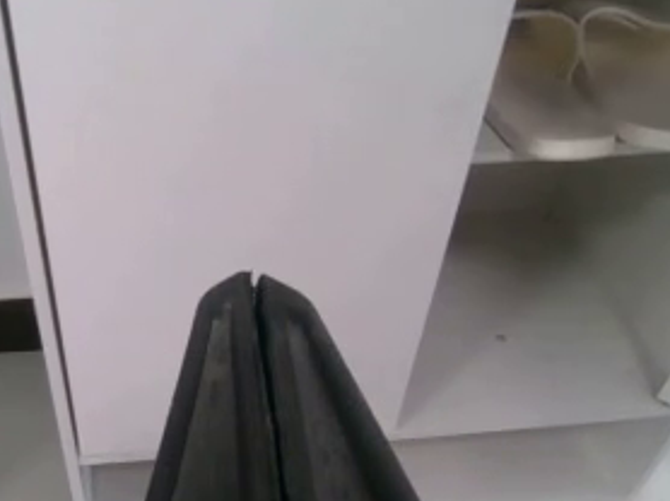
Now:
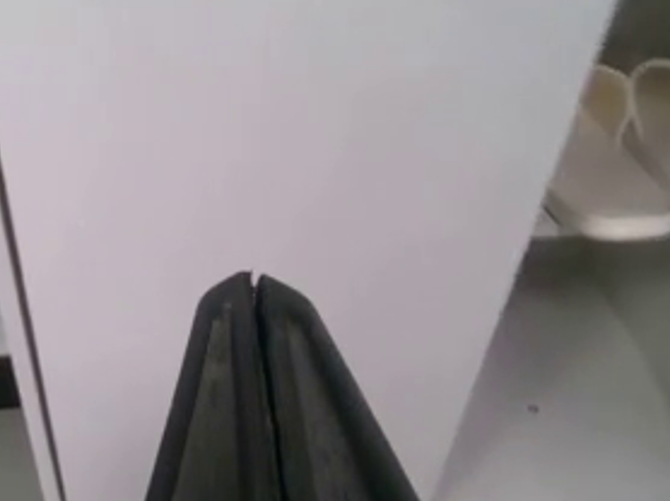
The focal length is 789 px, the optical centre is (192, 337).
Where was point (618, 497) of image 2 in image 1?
[575, 412]
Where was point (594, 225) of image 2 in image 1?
[540, 147]
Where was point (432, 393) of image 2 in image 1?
[398, 300]
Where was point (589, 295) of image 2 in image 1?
[557, 240]
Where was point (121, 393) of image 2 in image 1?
[121, 294]
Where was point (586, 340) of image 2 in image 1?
[552, 279]
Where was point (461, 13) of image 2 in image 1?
out of view
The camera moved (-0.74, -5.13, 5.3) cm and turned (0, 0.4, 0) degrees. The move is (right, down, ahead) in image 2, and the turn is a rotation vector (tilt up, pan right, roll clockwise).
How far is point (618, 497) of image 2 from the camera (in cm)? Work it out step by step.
Same point in image 1: (575, 412)
Lens distortion: small
Without the rotation = (575, 412) rotated by (0, -0.4, 0) degrees = (568, 412)
Disparity in y = 412 − 497 = -85 px
Pixels from centre = 412 − 337 = 75 px
Depth = (focal length × move down − pixels from centre × move ahead) / disparity = (789 × (-5.13) − 75 × 5.3) / (-85) = (-4047.57 − 397.5) / (-85) = -4445.07 / (-85) = 52.3 cm
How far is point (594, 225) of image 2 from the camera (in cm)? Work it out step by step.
Same point in image 1: (540, 147)
Lens distortion: small
Without the rotation = (540, 147) rotated by (0, -0.4, 0) degrees = (533, 148)
Disparity in y = 148 − 225 = -77 px
Pixels from centre = 148 − 337 = -189 px
Depth = (focal length × move down − pixels from centre × move ahead) / disparity = (789 × (-5.13) − (-189) × 5.3) / (-77) = (-4047.57 − (-1001.7)) / (-77) = -3045.87 / (-77) = 39.6 cm
